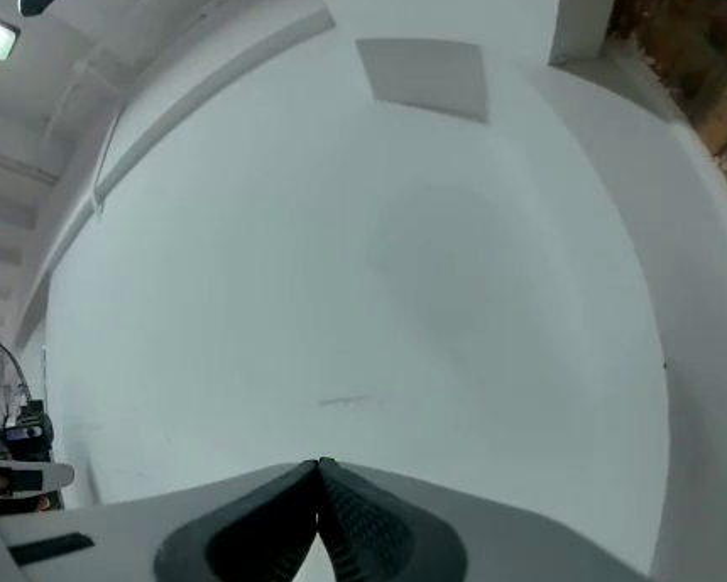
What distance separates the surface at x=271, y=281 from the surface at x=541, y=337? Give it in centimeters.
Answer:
Straight line: 44.4 centimeters.
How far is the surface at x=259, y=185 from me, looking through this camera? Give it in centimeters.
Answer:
I'd say 52.3 centimeters.
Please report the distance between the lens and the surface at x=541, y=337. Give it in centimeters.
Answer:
About 32.2 centimeters from the camera.
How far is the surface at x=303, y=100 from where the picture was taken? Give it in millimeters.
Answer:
I'd estimate 559 millimeters.
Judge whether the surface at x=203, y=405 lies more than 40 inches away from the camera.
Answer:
No
